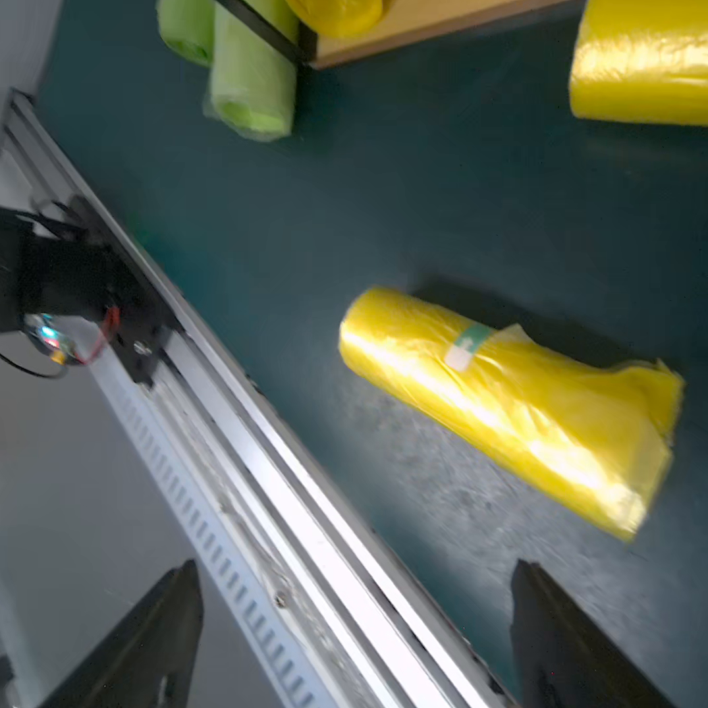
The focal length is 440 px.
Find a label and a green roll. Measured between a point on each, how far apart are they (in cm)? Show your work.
Label: pixel (462, 350), depth ≈ 19.5 cm
Green roll: pixel (251, 73), depth ≈ 27.6 cm
Offset in the image plane ≈ 19.4 cm
Depth offset = 27.6 − 19.5 = 8.1 cm
Total distance = √(offset in the image plane² + depth offset²) = √(19.4² + 8.1²) = 21.0 cm
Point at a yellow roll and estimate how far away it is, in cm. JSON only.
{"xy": [572, 424], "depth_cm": 16.6}
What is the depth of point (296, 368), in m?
0.301
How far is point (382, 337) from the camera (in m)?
0.215
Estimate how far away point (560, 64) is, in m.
0.213
